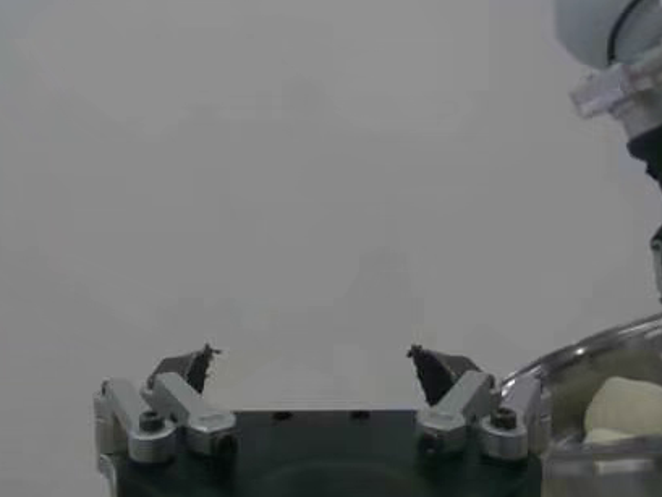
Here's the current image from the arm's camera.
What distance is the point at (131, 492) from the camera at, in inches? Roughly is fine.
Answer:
The camera is 5 in from the point at (131, 492).
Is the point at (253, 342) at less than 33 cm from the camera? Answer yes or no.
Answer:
No.
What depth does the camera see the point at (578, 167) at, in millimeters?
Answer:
Roughly 805 mm from the viewpoint.
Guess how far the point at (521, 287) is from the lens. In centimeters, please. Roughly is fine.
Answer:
It's 76 cm away.
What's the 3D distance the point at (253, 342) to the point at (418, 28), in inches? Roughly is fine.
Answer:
Estimated: 20 in.
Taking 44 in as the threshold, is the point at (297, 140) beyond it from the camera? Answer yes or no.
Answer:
No.
